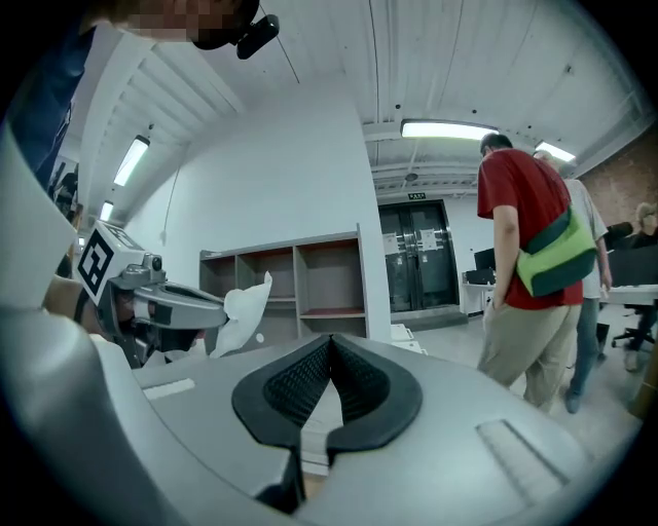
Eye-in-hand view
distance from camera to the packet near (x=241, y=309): 0.15m
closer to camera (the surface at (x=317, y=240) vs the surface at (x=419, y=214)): the surface at (x=317, y=240)
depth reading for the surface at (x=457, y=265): 2.90m
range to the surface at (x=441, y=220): 3.12m
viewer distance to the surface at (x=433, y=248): 3.12m
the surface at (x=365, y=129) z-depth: 1.55m
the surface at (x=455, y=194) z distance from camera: 2.90m
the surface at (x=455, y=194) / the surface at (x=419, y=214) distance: 1.04m
